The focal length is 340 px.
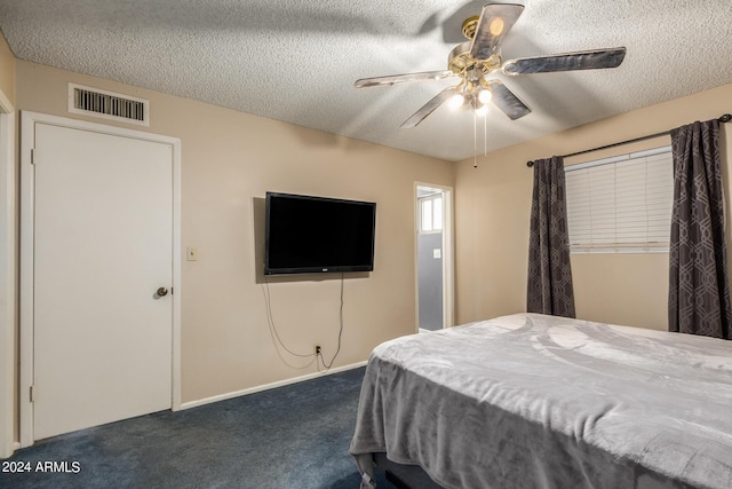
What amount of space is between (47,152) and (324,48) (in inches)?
75.0

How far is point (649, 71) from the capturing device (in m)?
2.27

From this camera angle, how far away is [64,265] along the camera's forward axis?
2223 mm

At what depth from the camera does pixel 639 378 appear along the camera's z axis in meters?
1.30

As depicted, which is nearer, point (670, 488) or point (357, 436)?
point (670, 488)

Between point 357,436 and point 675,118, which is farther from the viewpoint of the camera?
point 675,118

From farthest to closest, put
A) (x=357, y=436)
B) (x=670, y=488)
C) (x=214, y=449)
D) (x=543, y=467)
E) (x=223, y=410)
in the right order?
1. (x=223, y=410)
2. (x=214, y=449)
3. (x=357, y=436)
4. (x=543, y=467)
5. (x=670, y=488)

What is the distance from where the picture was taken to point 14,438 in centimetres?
205

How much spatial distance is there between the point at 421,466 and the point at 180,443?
159cm

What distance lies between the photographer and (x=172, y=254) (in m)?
2.58

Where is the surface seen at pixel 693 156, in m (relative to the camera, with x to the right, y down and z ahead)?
(2.43, -0.65, 2.50)

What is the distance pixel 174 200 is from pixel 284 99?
1160 millimetres

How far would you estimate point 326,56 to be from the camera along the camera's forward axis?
2102mm

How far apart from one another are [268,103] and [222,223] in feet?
3.46

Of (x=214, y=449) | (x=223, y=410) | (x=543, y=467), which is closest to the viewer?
(x=543, y=467)

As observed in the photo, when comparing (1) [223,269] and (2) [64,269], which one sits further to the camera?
(1) [223,269]

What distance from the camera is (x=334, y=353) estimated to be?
133 inches

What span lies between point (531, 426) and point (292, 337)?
2.40 meters

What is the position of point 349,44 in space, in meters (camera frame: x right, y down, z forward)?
(-0.10, -1.17, 1.98)

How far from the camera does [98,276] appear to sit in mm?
2326

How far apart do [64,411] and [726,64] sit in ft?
16.0

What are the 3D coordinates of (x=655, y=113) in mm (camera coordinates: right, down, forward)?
(2375, -1068, 2766)

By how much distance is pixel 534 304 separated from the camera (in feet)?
11.2
